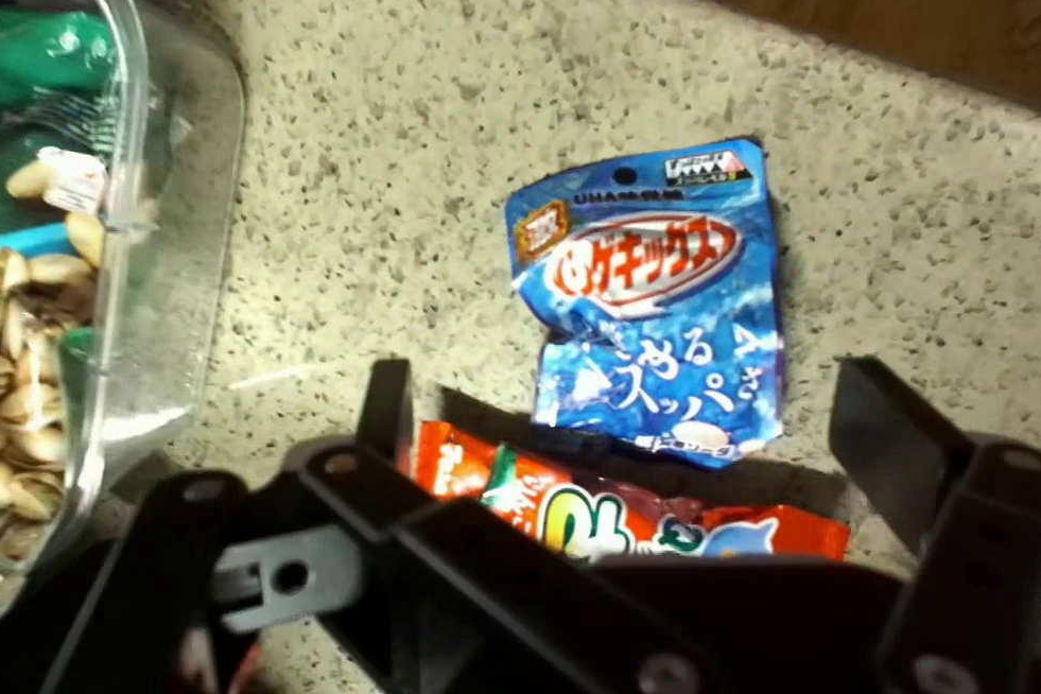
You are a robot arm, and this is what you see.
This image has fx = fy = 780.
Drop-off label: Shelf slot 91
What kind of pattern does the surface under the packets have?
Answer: It is pale with scattered darker speckles.
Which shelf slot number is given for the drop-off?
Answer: The drop-off is shelf slot 91.
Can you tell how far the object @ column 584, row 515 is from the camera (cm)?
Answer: 25.2 cm
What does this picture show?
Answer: It shows my black gripper over a speckled surface with two colourful snack packets and a clear plastic container of shells and wrappers.
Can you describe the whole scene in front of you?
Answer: A blue snack packet with Japanese writing lies on a speckled, light-coloured surface, with an orange-red packet just below it near my black gripper. On the left is a clear plastic container holding what look like pistachio shells and some green wrappers. A bit of brown surface shows in the top right corner.
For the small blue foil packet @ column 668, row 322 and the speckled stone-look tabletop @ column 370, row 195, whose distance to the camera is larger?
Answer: the speckled stone-look tabletop
